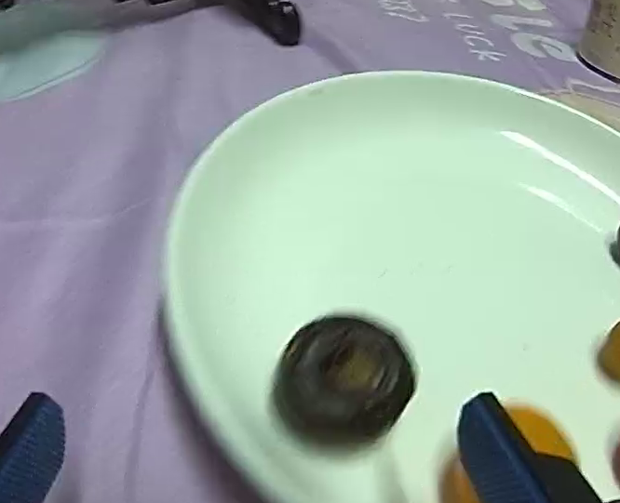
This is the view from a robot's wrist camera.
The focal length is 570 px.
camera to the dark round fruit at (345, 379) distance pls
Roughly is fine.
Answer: 0.16 meters.
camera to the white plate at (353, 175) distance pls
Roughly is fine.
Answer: 0.25 meters.
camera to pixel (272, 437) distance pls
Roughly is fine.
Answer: 0.15 meters.
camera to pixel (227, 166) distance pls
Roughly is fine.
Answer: 0.22 meters.
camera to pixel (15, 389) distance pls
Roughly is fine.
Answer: 0.17 meters.
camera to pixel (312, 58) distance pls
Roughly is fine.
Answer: 0.36 meters.
